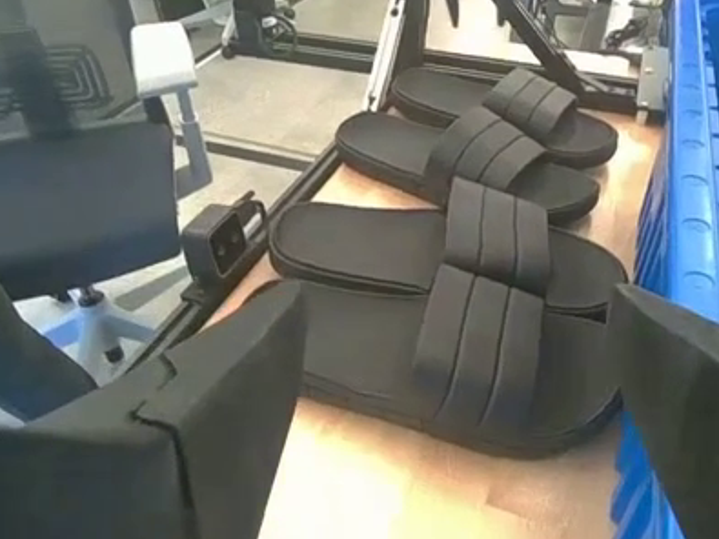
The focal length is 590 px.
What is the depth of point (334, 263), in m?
0.459
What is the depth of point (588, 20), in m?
3.074
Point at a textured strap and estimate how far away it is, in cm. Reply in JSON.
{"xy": [525, 99], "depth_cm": 61.6}
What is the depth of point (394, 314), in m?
0.420
